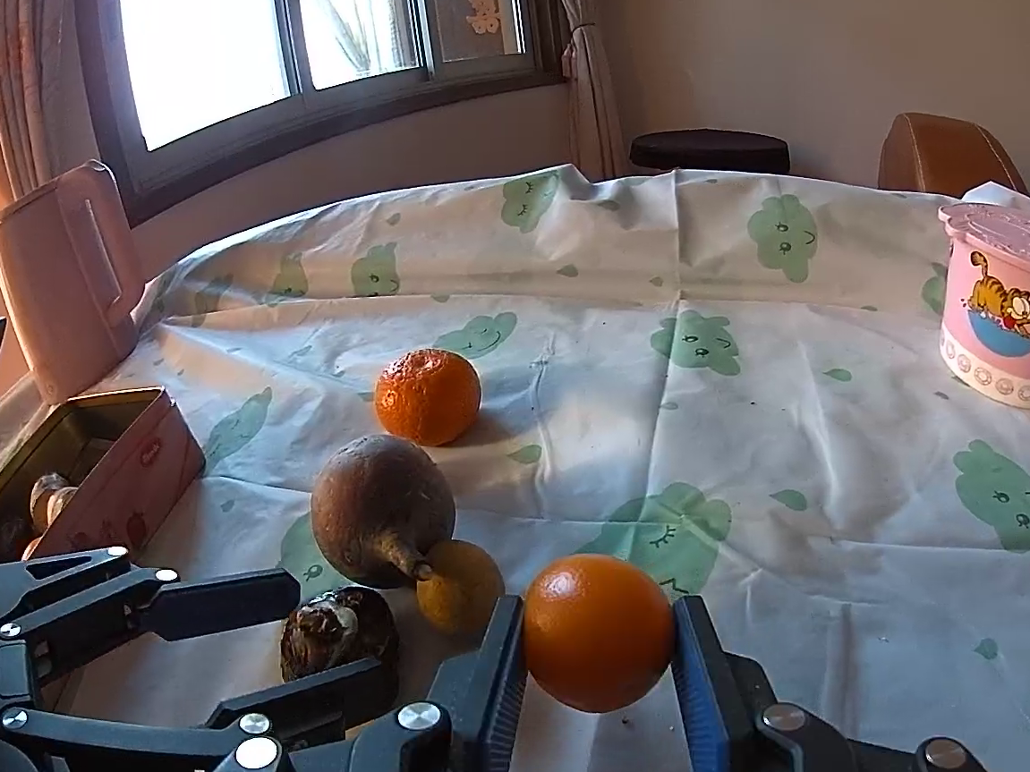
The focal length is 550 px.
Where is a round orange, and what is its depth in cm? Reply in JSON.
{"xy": [596, 617], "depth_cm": 10.3}
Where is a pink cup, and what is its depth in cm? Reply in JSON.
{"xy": [1028, 282], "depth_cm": 17.8}
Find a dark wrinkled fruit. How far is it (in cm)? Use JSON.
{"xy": [347, 625], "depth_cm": 13.8}
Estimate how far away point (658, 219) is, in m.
0.32
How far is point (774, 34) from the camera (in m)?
1.62
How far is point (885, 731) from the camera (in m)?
0.12
